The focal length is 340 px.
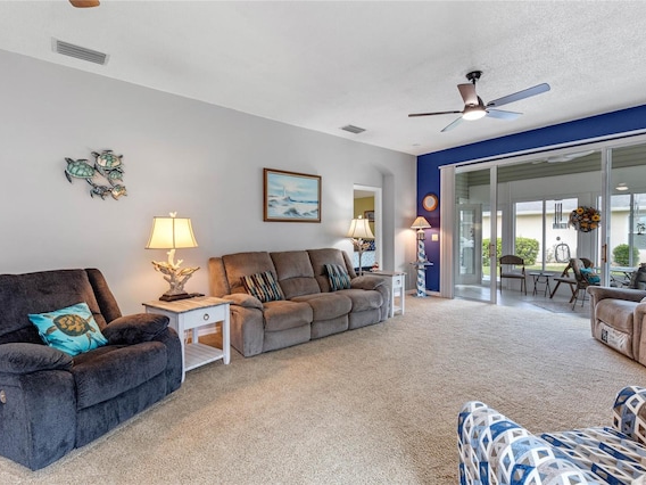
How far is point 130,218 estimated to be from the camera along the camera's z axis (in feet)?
11.5

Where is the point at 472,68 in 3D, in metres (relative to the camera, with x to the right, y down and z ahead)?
(1.40, -1.63, 3.25)

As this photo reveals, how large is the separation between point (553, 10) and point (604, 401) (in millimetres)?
2787

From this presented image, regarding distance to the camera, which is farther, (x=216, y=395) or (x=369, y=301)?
(x=369, y=301)

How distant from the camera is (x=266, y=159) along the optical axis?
4652 millimetres

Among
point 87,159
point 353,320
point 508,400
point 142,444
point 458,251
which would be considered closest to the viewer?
point 142,444

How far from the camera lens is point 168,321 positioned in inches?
106

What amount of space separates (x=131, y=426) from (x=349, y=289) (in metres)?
3.03

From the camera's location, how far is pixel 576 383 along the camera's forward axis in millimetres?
2821

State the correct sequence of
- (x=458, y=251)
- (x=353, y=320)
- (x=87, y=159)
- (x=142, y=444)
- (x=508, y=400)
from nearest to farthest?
1. (x=142, y=444)
2. (x=508, y=400)
3. (x=87, y=159)
4. (x=353, y=320)
5. (x=458, y=251)

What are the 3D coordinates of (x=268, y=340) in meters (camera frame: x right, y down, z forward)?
(-0.56, 1.01, 3.52)

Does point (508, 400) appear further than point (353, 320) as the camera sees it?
No

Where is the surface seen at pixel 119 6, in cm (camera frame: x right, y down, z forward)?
(-138, -160, 231)

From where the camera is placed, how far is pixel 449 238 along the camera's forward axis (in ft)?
21.3

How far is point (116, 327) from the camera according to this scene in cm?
249

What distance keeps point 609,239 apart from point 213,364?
214 inches

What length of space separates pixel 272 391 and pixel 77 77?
11.0 feet

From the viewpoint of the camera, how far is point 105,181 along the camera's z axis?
11.0ft

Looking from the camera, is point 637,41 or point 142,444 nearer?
point 142,444

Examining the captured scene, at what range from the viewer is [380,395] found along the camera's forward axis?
102 inches

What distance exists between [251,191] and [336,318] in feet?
6.42

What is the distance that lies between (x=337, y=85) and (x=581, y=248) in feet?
16.4

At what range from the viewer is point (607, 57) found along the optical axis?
10.1ft
